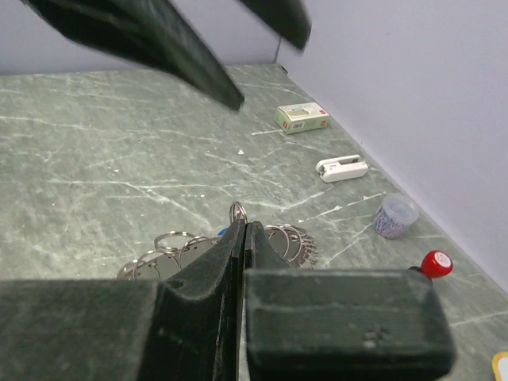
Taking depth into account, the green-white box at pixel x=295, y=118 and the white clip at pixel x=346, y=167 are 6 inches apart.
